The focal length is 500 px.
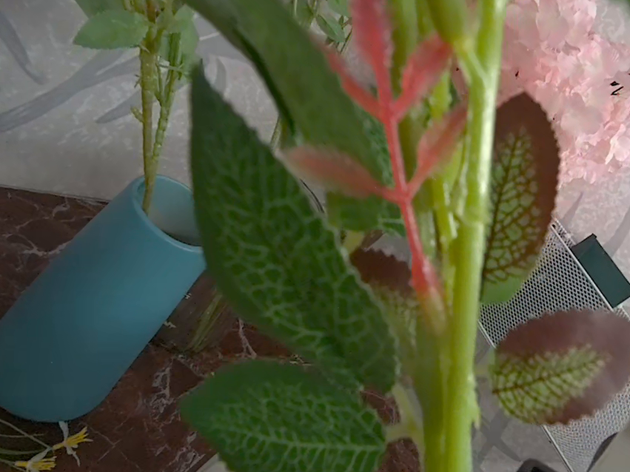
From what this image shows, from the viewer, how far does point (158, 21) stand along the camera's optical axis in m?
0.279

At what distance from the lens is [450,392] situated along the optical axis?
0.080 m

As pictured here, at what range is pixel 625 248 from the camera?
2.264ft

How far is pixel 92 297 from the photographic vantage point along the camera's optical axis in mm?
419

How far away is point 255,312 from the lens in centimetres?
8.8

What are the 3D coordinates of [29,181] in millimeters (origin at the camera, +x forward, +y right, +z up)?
(661, -300, 53)

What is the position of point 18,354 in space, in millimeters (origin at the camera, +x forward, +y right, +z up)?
(456, -219, -88)

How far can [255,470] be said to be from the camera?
90 mm

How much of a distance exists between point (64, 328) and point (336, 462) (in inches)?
15.37

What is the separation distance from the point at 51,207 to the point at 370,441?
0.638 metres

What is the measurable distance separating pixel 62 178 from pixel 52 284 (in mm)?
274

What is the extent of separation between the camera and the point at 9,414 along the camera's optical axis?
1.584 ft

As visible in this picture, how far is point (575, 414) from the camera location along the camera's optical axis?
7.7 cm

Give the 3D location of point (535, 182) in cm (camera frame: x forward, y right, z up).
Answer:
(8.6, 4.0, 0.9)

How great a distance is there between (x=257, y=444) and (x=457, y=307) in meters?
0.041

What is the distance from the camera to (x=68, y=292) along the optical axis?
1.401 feet

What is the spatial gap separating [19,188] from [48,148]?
0.050m
